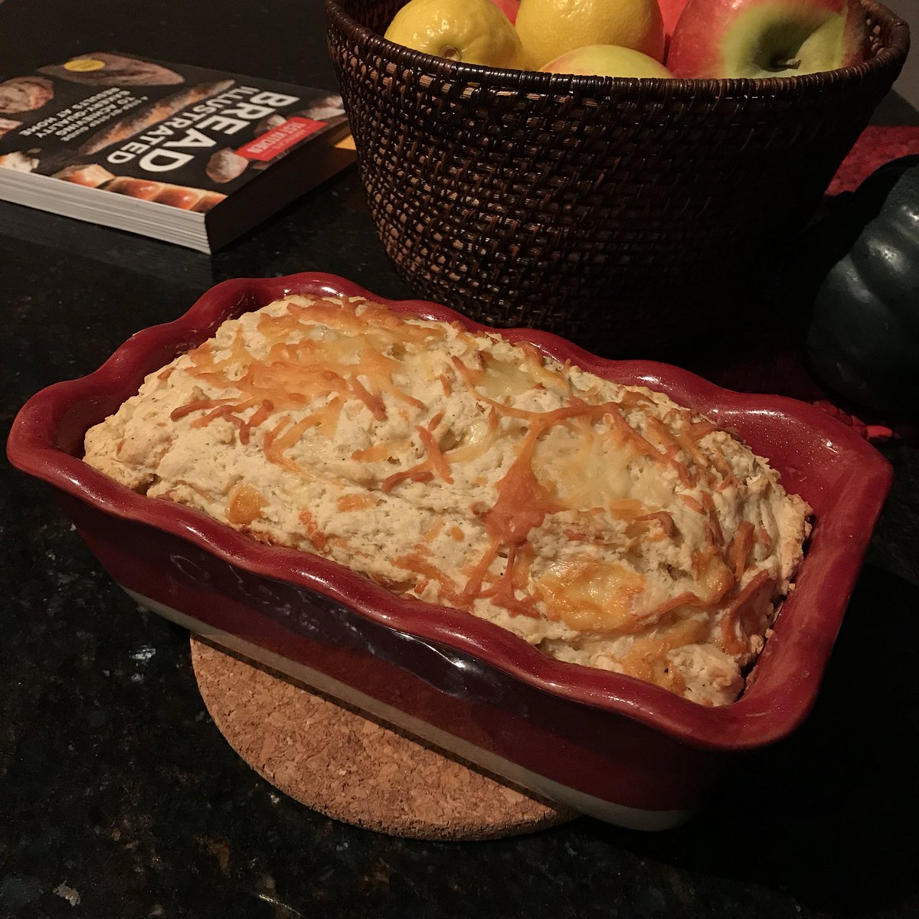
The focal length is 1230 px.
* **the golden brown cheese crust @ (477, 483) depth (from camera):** 0.389 m
